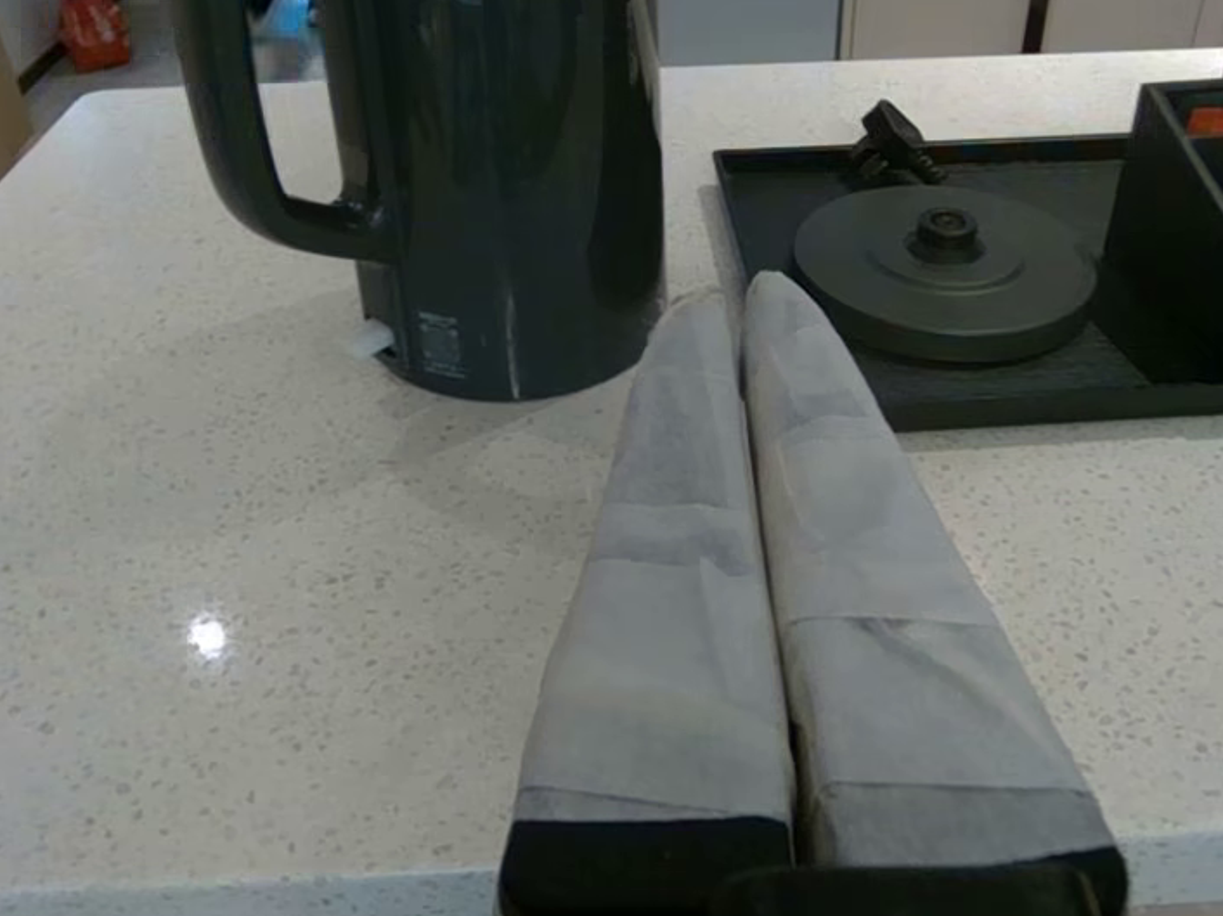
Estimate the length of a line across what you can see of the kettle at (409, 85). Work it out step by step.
Real size ≈ 17.4 cm
Edge pixels: (186, 92), (658, 79)
Apparent size = √((658 - 186)² + (92 - 79)²) = 472 px
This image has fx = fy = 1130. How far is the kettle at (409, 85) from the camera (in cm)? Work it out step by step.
Depth = focal length · real size / apparent size = 1130 · 17.4 / 472 = 41.7 cm
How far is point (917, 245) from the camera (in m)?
0.531
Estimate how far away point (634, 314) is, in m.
0.487
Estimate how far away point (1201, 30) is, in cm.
202.2
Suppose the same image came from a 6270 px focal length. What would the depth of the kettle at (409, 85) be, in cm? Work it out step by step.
Depth = focal length · real size / apparent size = 6270 · 17.4 / 472 = 231.1 cm
